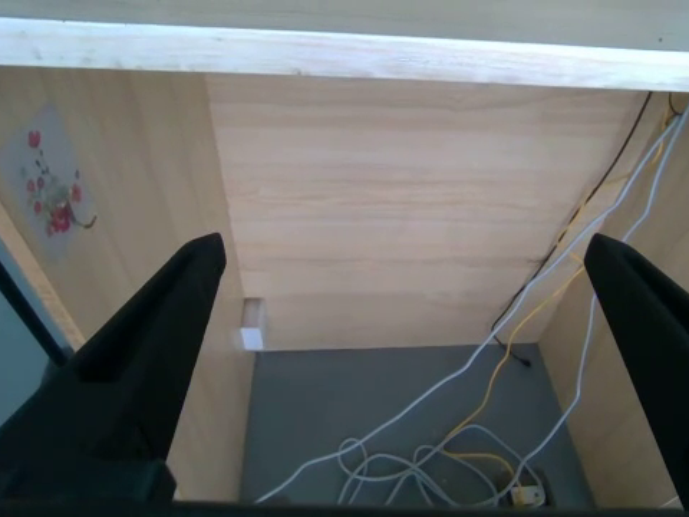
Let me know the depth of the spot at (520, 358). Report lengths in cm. 118.5 cm
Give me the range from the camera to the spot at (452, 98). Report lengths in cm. 73.7 cm
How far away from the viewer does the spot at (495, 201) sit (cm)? 88.2 cm
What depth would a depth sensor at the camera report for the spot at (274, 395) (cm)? 110.4 cm
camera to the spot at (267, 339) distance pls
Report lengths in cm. 114.1 cm
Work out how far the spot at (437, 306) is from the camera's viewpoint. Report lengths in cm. 109.3 cm
